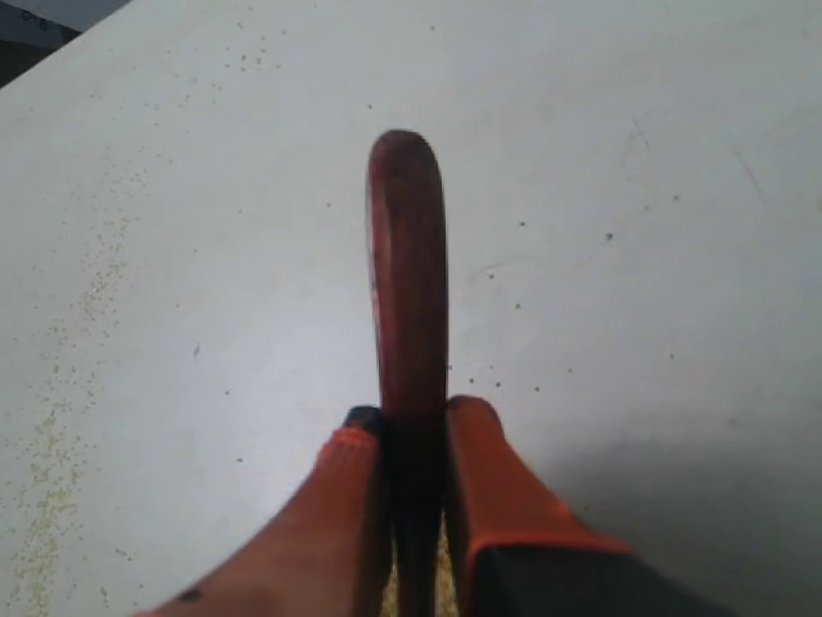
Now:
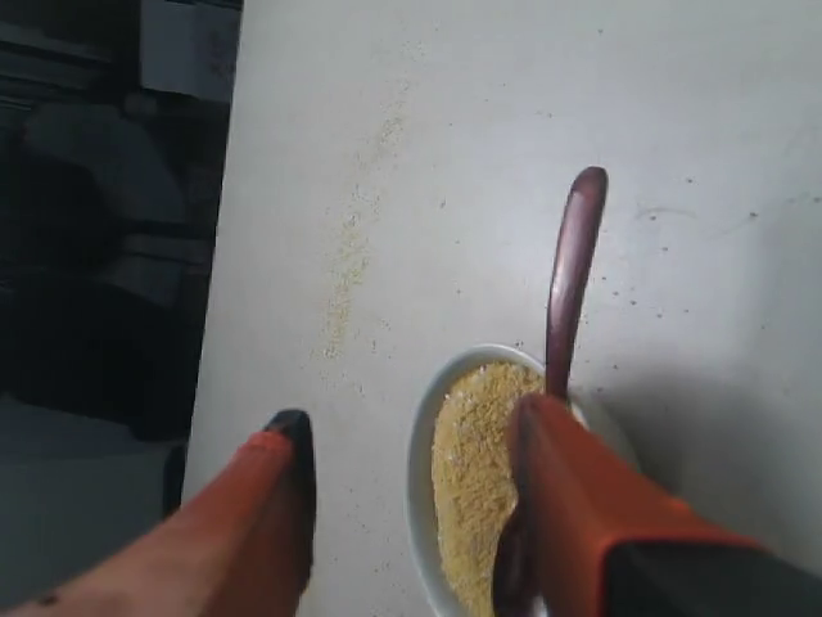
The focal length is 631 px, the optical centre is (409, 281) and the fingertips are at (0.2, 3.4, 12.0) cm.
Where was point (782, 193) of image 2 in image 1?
[633, 203]
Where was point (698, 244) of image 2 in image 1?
[555, 288]
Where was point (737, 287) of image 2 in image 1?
[621, 319]
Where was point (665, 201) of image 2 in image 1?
[501, 254]
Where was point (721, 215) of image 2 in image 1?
[571, 248]
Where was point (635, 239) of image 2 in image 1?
[476, 307]
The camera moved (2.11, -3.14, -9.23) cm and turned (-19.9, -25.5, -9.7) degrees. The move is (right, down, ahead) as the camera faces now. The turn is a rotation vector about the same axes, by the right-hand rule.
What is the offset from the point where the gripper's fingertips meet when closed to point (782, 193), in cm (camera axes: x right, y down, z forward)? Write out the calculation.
In image 1: (633, 203)
Lens distortion: small
Corrected for the turn = (633, 203) rotated by (19.9, 25.5, 9.7) degrees = (1148, -27)
Parallax in x = 1148 - 782 = 366 px
Pixels from centre = 1148 - 409 = 739 px
Depth = (focal length * move right - pixels from centre * move ahead) / parallax = (631 * 2.11 - 739 * (-9.23)) / 366 = (1331.41 - (-6820.97)) / 366 = 8152.38 / 366 = 22.3 cm
Right of the camera: about 13.0 cm
Down from the camera: about -3.1 cm
From the fingertips = (right, down, depth) - fingertips = (13.0, -3.1, 22.3) - (0.2, 3.4, 12.0) = (12.8, -6.5, 10.3) cm
Between the fingers? no
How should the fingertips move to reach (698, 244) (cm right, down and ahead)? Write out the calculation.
In image 1: (555, 288)
Lens distortion: small
Corrected for the turn = (555, 288) rotated by (19.9, 25.5, 9.7) degrees = (952, 93)
Parallax in x = 952 - 698 = 254 px
Pixels from centre = 952 - 409 = 543 px
Depth = (focal length * move right - pixels from centre * move ahead) / parallax = (631 * 2.11 - 543 * (-9.23)) / 254 = (1331.41 - (-5011.89)) / 254 = 6343.3 / 254 = 25.0 cm
Right of the camera: about 11.3 cm
Down from the camera: about -1.5 cm
From the fingertips = (right, down, depth) - fingertips = (11.3, -1.5, 25.0) - (0.2, 3.4, 12.0) = (11.1, -4.9, 13.0) cm
Between the fingers? no
